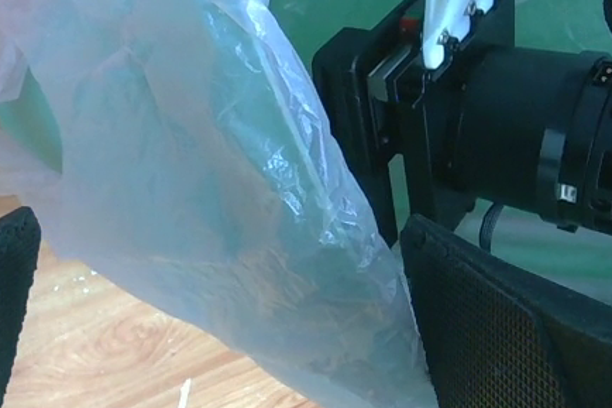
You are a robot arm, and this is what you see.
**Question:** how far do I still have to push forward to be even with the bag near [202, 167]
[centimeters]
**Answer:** 0.6

